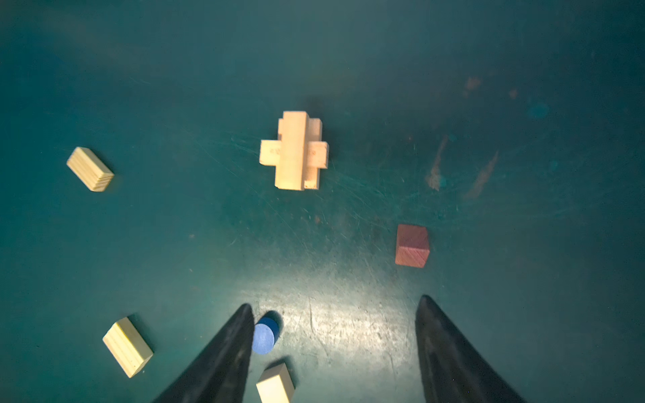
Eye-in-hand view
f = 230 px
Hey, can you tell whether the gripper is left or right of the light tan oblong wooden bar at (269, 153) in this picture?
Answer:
Right.
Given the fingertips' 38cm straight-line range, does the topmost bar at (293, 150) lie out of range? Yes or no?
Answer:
No.
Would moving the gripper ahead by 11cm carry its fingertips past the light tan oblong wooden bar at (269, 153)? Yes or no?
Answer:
No.
